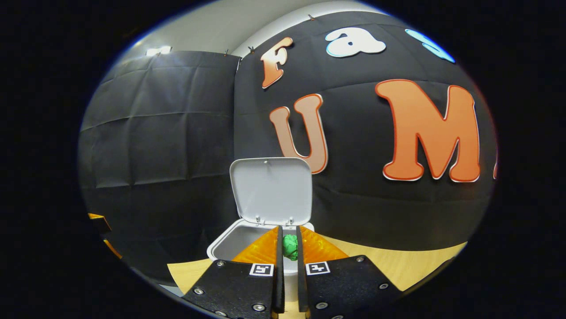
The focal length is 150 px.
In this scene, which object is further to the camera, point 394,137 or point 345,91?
point 345,91

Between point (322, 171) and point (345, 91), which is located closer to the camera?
point (345, 91)

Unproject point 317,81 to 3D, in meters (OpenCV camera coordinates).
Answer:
(0.122, -0.325, 0.410)

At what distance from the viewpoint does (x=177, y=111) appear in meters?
0.63

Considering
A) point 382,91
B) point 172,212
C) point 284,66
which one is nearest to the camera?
point 382,91

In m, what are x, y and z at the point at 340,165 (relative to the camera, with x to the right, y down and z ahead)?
(0.183, 0.007, 0.425)

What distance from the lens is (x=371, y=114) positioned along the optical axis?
1.017 feet

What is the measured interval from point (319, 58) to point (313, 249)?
2.003 ft

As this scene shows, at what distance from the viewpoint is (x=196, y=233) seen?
685 millimetres

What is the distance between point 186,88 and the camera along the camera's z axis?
0.64m

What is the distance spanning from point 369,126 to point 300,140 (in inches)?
10.16

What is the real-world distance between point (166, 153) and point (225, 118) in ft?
1.45

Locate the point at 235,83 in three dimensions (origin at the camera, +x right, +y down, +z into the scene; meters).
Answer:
(-0.329, -0.625, 0.786)

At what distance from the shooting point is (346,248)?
0.45 meters

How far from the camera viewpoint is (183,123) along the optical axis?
66.7cm

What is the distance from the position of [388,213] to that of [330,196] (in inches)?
8.91

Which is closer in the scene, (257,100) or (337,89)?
(337,89)

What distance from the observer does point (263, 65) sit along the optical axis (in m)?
0.59

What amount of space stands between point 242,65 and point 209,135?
0.59m

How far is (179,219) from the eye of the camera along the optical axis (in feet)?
2.05

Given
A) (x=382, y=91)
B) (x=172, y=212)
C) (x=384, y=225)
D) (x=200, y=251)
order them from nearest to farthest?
(x=382, y=91) → (x=384, y=225) → (x=172, y=212) → (x=200, y=251)

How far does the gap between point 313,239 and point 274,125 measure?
0.53 meters

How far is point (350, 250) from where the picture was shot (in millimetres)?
432
